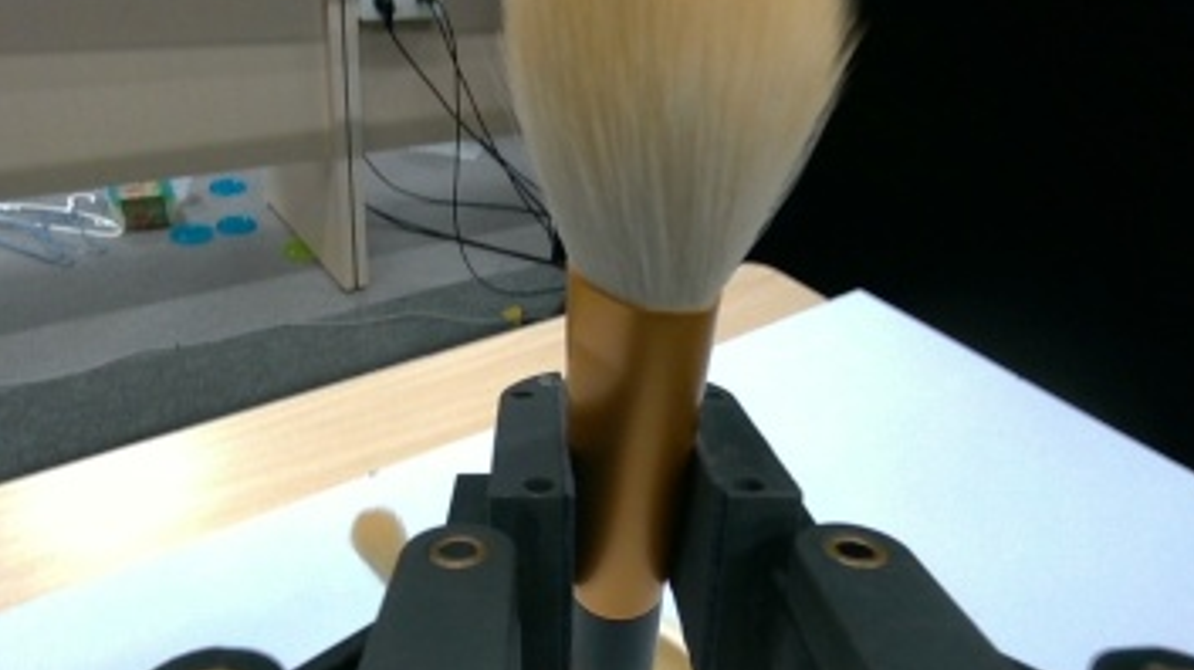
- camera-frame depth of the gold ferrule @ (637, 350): 0.079 m
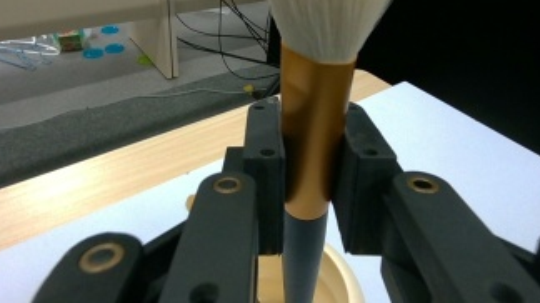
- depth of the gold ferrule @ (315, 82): 0.079 m
